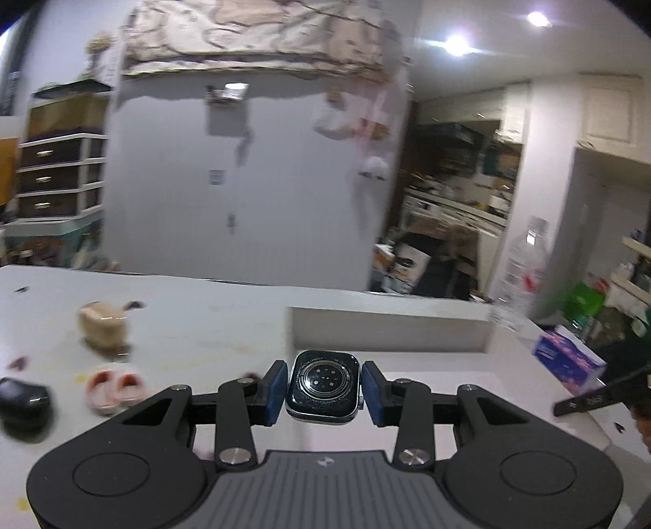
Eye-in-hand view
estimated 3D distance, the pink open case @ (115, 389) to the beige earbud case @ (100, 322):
8.4 cm.
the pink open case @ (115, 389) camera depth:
22.2 cm.
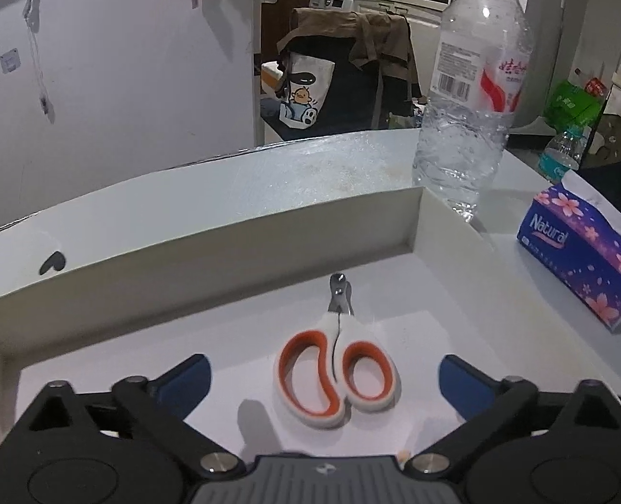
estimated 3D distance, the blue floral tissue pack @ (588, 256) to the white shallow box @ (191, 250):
27.1 cm.
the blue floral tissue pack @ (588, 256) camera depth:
20.7 cm.
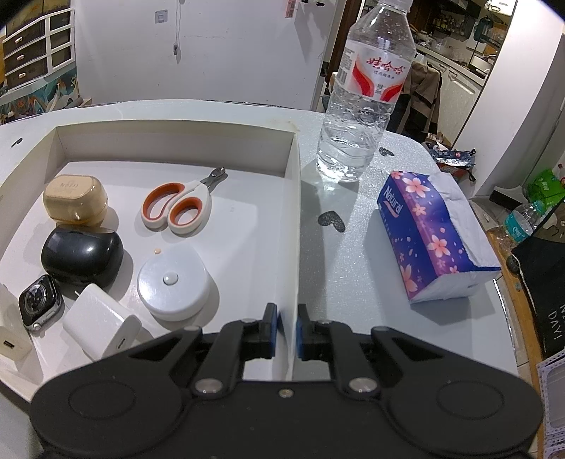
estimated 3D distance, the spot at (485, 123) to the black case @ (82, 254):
177.9 cm.
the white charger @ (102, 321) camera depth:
12.5 cm.
